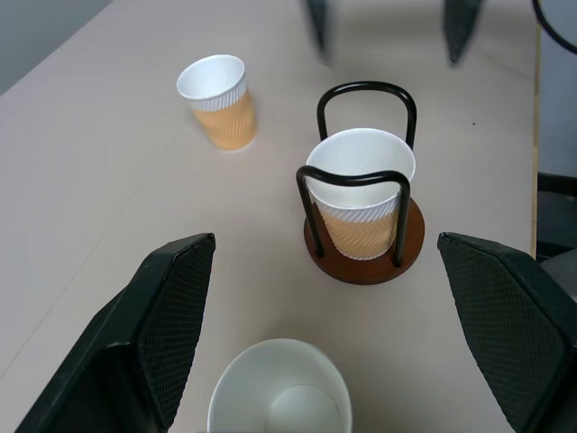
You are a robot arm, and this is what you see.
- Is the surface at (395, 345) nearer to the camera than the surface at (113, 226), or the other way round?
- the surface at (395, 345)
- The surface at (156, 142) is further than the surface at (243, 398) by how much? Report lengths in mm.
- 229 millimeters
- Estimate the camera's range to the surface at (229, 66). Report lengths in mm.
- 387 millimeters
